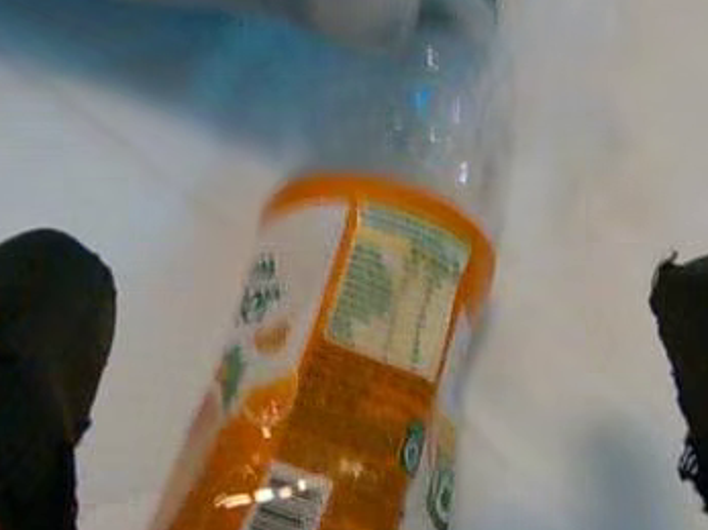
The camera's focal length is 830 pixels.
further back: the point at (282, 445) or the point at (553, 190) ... point at (553, 190)
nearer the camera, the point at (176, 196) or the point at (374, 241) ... point at (374, 241)
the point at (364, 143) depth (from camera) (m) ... 0.208
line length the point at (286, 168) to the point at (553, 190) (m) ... 0.067
